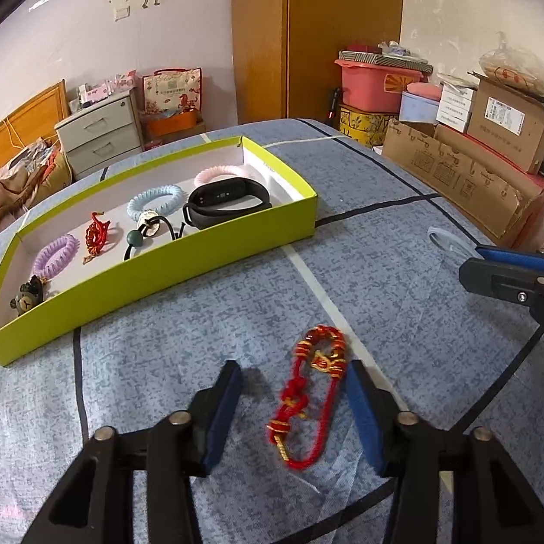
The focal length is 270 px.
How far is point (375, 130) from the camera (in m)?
0.85
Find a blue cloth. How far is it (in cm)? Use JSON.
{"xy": [442, 343], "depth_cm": 13.2}
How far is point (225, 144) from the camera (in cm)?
23.4
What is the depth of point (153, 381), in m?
0.12
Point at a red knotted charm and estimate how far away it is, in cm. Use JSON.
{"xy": [295, 399], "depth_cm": 11.4}
